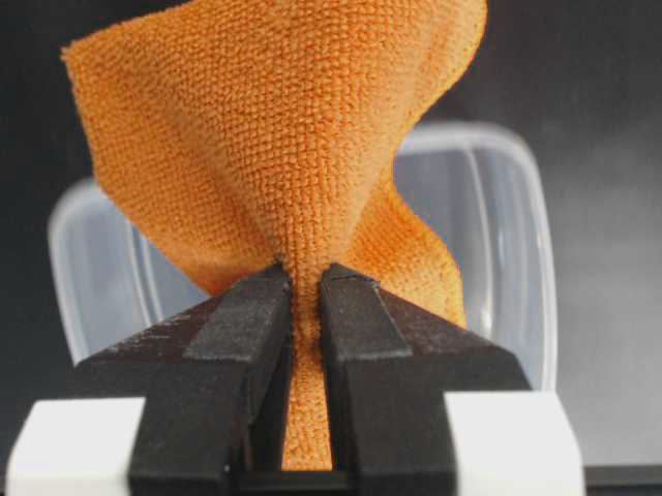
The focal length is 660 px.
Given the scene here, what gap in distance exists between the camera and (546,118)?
0.325 m

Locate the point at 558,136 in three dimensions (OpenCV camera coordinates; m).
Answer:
(0.119, -0.053, 0.327)

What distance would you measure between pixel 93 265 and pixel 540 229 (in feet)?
0.744

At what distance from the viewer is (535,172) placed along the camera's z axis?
332 millimetres

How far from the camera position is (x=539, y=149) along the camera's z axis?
0.329 m

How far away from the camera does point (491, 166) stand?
0.328 m

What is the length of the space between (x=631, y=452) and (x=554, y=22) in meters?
0.244

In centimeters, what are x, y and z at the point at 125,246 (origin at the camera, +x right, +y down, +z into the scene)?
(-9.9, 0.1, 33.6)

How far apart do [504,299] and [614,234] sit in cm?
6.6

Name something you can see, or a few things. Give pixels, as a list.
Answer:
- orange towel (279, 133)

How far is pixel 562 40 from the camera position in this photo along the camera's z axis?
0.316m

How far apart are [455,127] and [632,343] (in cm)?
15.5

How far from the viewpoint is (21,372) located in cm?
36.9

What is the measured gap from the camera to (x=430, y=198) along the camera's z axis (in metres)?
0.333

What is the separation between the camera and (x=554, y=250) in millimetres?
342
